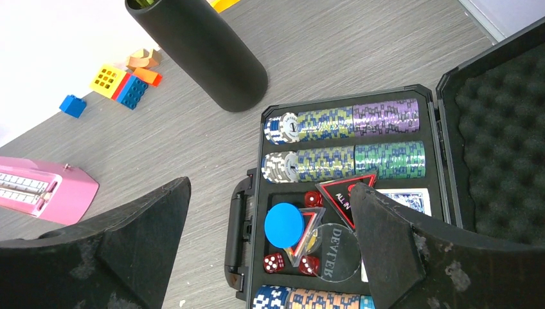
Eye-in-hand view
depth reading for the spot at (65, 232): 3.1 in
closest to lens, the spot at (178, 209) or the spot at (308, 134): the spot at (178, 209)
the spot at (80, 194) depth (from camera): 20.2 in
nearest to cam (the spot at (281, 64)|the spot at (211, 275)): the spot at (211, 275)
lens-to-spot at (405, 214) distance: 3.8 in
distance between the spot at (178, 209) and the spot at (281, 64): 15.1 in
